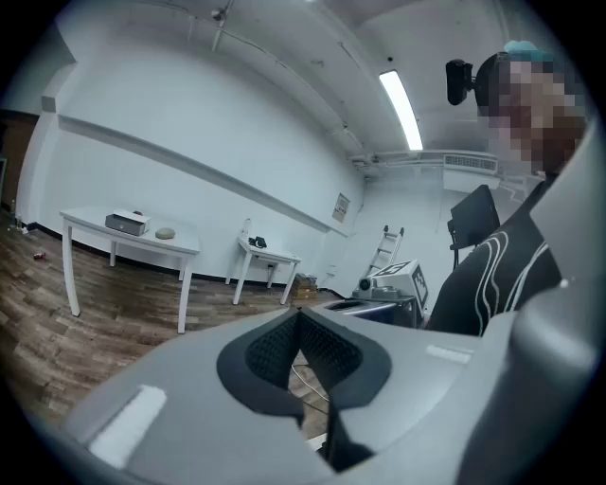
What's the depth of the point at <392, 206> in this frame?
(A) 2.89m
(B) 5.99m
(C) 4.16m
A
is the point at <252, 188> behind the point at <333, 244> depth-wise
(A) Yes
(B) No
B
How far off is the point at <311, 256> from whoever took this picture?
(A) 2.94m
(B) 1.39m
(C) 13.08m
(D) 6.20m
A
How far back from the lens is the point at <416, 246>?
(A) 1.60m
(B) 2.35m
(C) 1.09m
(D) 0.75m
B
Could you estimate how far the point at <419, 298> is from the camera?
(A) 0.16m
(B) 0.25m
A
